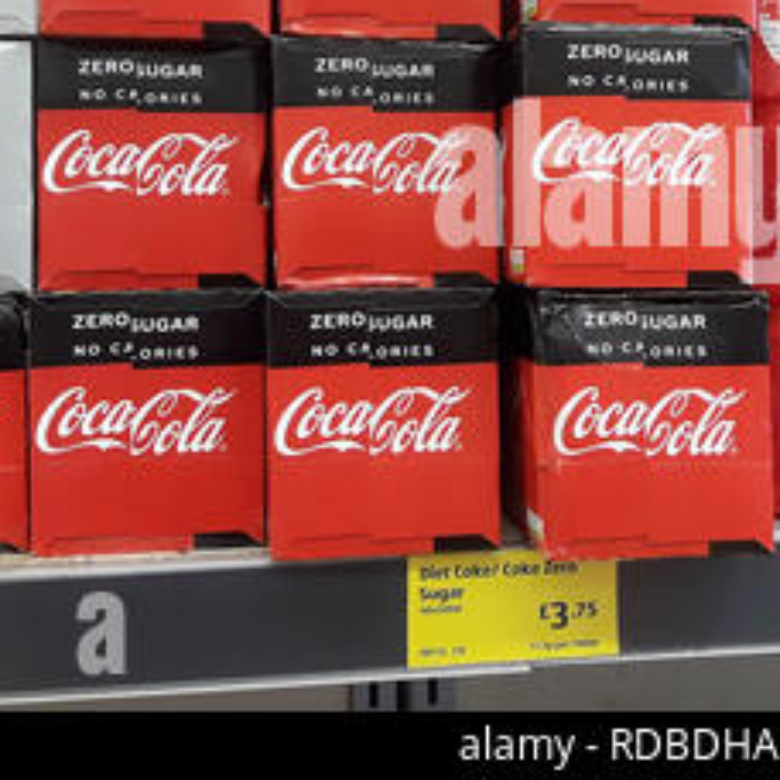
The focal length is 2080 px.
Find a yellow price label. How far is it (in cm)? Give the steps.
Position in the image: (508, 610)
Endpoints: (408, 610), (617, 610)
Size in the image = 617 − 408 = 209 px
Real size ≈ 10.4 cm
Distance from the camera = focal length × real size ÷ size in the image = 2080 × 10.4 ÷ 209 = 103.5 cm
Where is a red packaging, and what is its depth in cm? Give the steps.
Position in the image: (381, 422)
Endpoints: (357, 555), (401, 292)
Size in the image = √((401 − 357)² + (555 − 292)²) = 267 px
Real size ≈ 13.2 cm
Distance from the camera = focal length × real size ÷ size in the image = 2080 × 13.2 ÷ 267 = 102.8 cm
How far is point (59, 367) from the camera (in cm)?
102.2
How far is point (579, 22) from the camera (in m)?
1.04
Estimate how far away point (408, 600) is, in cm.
103.1
